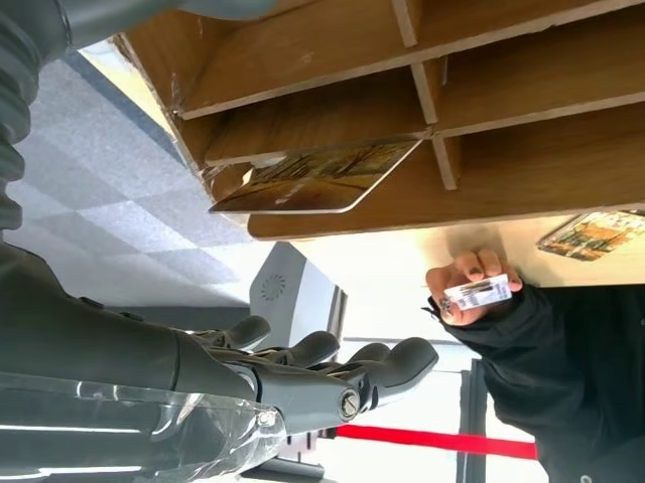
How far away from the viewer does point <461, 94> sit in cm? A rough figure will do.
15 cm
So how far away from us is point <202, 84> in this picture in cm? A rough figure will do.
19 cm
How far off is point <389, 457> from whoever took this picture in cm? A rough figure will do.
367 cm
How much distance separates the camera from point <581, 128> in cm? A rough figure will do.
15 cm
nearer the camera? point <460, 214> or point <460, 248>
Point <460, 214>
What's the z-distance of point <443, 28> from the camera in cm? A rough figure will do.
13 cm
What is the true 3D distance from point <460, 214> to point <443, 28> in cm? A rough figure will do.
6 cm
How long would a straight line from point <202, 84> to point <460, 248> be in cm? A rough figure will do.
35 cm
